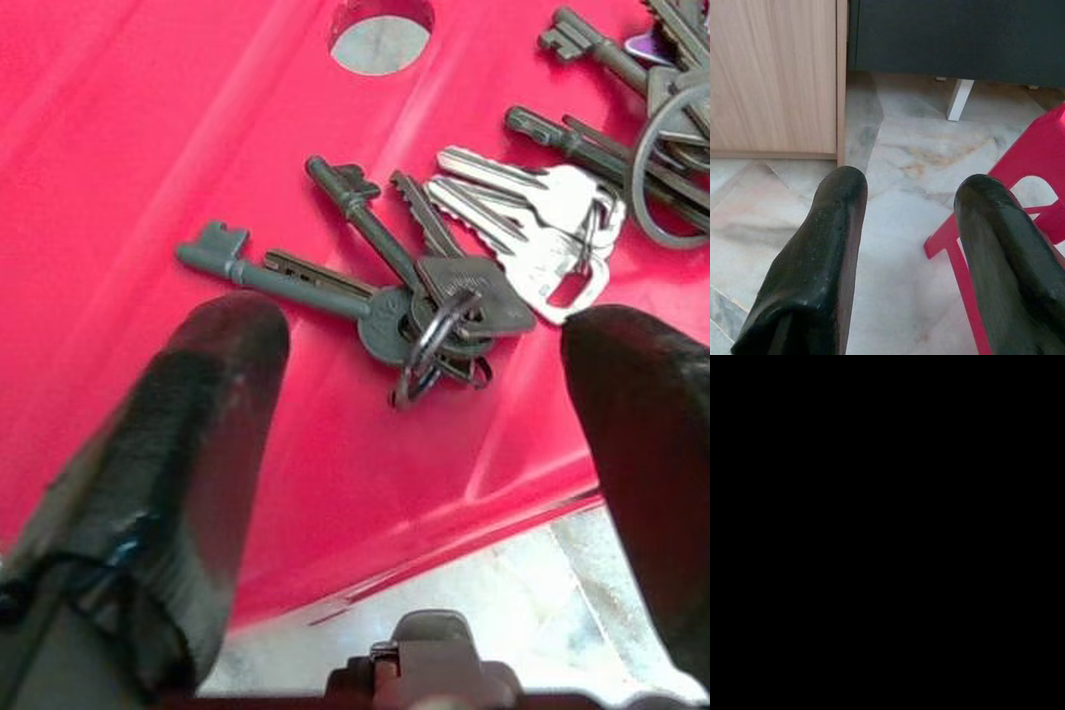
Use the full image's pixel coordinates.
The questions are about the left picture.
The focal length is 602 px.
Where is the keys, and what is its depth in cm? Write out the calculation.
Position in the image: (515, 251)
Edge pixels: (493, 251), (575, 169)
Size in the image = sqrt((575 - 493)^2 + (251 - 169)^2) = 116 px
Actual size: about 2.8 cm
Distance = focal length * actual size / size in the image = 602 * 2.8 / 116 = 14.5 cm
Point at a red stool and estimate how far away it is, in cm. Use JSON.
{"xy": [101, 178], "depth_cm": 15.3}
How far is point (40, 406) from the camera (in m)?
0.136
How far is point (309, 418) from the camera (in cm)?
13.0
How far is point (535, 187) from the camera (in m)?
0.138
